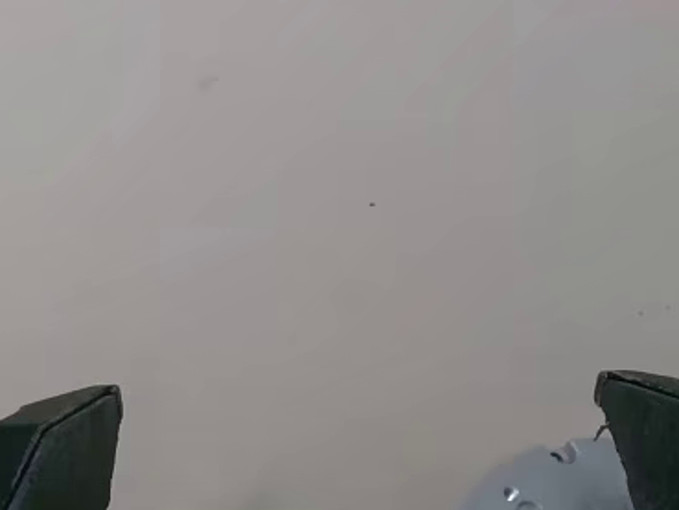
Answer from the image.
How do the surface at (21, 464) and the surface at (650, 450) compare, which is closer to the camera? surface at (21, 464)
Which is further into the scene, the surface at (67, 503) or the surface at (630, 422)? surface at (630, 422)
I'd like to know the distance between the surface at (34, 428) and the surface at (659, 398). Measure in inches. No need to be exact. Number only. 3
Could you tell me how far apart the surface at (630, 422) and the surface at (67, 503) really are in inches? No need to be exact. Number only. 3
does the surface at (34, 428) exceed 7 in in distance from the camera no
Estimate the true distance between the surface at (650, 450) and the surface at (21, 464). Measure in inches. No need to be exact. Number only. 3
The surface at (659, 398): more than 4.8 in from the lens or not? no
